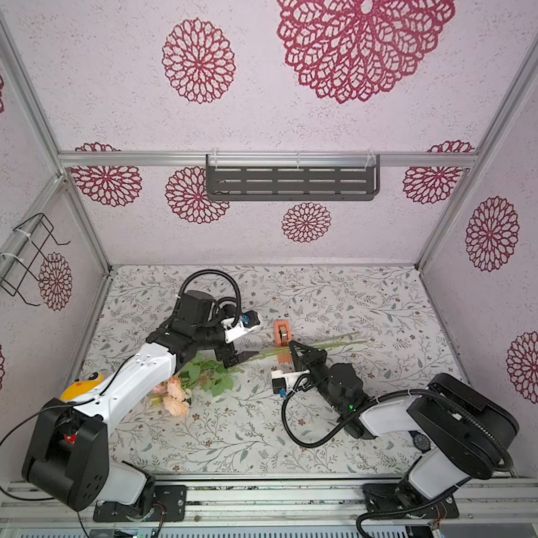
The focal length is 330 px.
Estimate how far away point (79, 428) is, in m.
0.476
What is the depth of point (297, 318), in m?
1.093
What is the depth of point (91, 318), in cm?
115.1
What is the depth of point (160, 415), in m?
0.891
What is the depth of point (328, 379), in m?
0.710
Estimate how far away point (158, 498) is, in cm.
76.0
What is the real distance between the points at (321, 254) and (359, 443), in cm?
67.1
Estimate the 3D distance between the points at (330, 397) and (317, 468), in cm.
20.1
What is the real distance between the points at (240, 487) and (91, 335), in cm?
65.6
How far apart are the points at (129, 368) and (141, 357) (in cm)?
3.2
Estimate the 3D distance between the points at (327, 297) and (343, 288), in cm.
7.5
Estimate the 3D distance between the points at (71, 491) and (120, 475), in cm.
14.8
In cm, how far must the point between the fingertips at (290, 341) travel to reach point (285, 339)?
10.1
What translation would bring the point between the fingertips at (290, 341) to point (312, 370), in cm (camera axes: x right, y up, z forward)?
4.1, -5.5, -8.7
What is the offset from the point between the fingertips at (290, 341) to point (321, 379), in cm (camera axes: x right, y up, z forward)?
5.9, -7.4, -10.5
